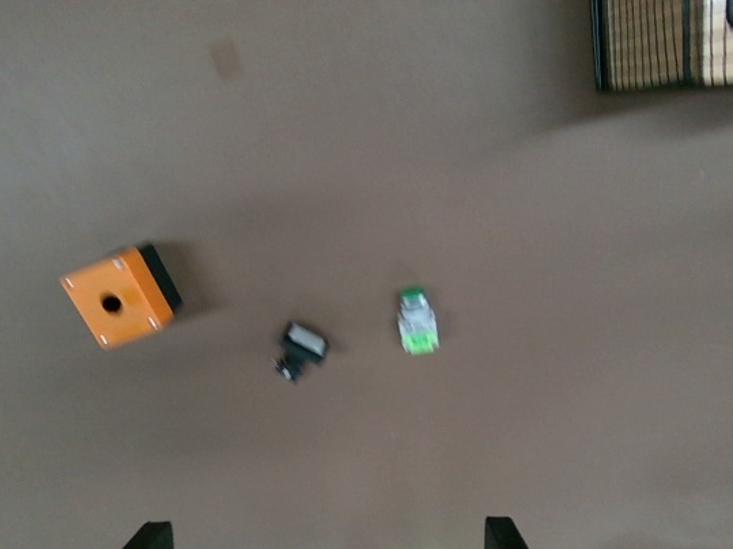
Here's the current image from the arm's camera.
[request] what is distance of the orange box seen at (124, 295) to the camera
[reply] I'd say 19.9 in.
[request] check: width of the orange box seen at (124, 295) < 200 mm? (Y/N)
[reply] Y
